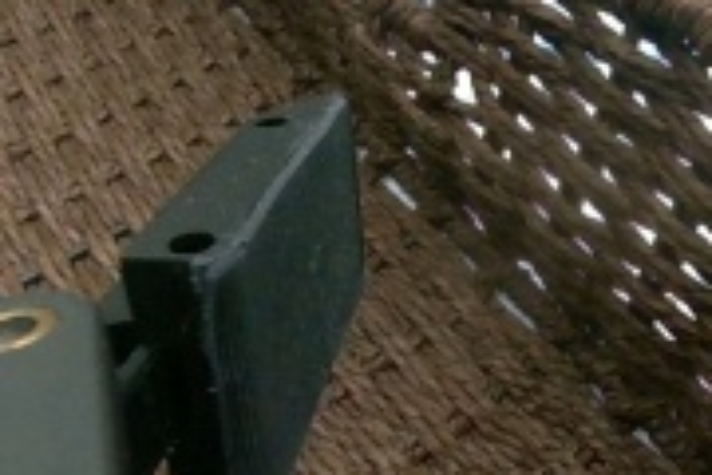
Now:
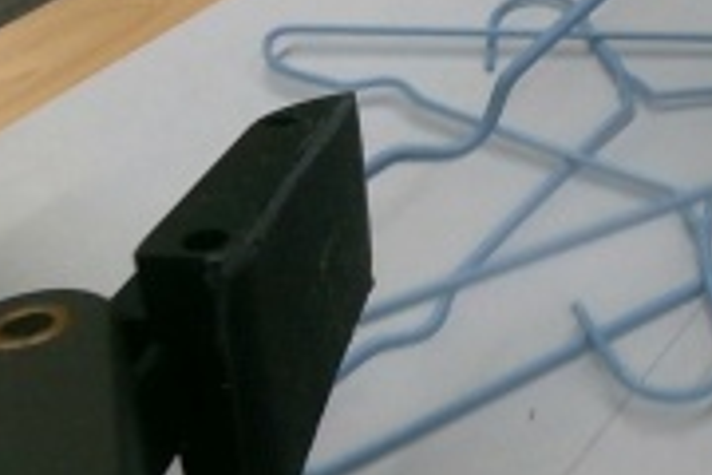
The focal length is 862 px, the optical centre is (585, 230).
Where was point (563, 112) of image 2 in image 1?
out of view
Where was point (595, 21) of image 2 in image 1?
out of view
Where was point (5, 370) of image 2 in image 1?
on the gripper
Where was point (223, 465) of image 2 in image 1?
on the gripper
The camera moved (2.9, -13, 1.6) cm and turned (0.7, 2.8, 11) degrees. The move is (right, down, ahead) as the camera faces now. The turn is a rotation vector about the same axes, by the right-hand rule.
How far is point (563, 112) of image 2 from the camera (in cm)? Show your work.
Same point in image 1: out of view, so can't triangulate
Estimated depth ≈ 39.6 cm
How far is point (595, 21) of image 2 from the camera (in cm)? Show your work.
Same point in image 1: out of view, so can't triangulate
Estimated depth ≈ 43.9 cm
